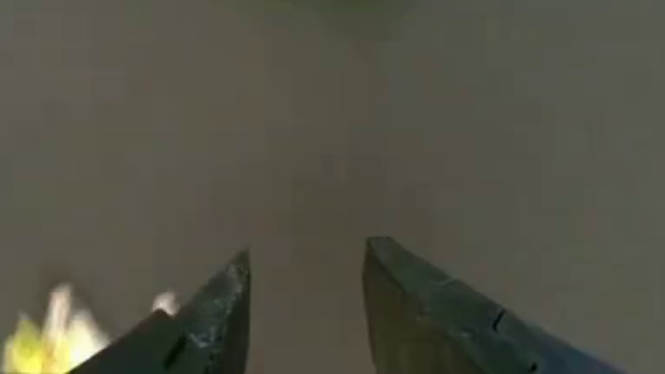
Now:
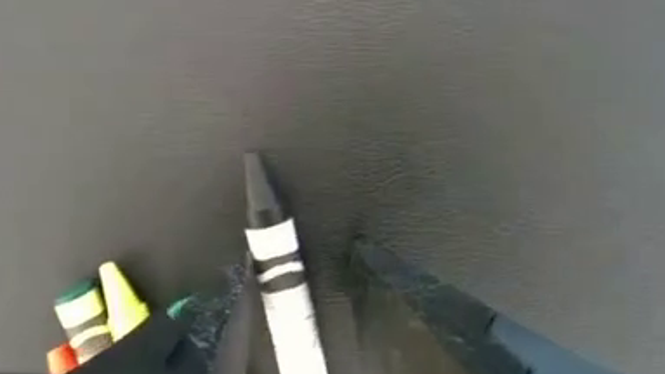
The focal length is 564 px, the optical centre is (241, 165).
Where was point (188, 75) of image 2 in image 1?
[0, 262]
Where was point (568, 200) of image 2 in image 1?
[173, 251]
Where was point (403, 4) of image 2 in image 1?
[73, 199]
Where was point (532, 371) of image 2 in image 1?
on the gripper
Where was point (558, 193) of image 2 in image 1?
[167, 250]
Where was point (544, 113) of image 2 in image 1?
[146, 221]
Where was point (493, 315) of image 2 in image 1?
on the gripper
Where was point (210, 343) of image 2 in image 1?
on the gripper
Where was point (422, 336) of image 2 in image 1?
on the gripper
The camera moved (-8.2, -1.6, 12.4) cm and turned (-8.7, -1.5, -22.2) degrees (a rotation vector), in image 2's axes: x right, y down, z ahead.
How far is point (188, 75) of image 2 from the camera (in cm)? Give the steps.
In image 1: (0, 262)
Lens distortion: small
With the camera's turn undone = (0, 262) rotated by (8.7, 1.5, 22.2) degrees = (15, 83)
Parallax in x = 15 − 188 = -173 px
Pixels from centre = 15 − 241 = -226 px
Depth = (focal length × move right − pixels from centre × move ahead) ÷ parallax = (564 × (-8.2) − (-226) × 12.4) ÷ (-173) = (-4624.8 − (-2802.4)) ÷ (-173) = -1822.4 ÷ (-173) = 10.5 cm
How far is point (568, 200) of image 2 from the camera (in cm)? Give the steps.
In image 1: (173, 251)
Lens distortion: small
With the camera's turn undone = (173, 251) rotated by (8.7, 1.5, 22.2) degrees = (177, 138)
Parallax in x = 177 − 568 = -391 px
Pixels from centre = 177 − 241 = -64 px
Depth = (focal length × move right − pixels from centre × move ahead) ÷ parallax = (564 × (-8.2) − (-64) × 12.4) ÷ (-391) = (-4624.8 − (-793.6)) ÷ (-391) = -3831.2 ÷ (-391) = 9.8 cm
